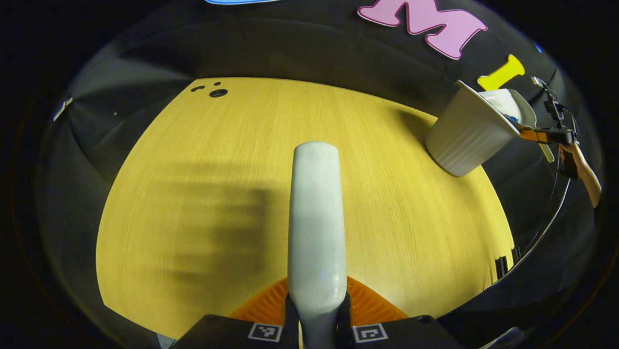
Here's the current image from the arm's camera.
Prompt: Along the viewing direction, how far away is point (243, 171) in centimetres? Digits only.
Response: 32.6

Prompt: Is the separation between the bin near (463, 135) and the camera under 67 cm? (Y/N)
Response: Y.

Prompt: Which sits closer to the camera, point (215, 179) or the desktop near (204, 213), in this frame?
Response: desktop near (204, 213)

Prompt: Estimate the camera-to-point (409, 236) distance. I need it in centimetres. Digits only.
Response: 30.0

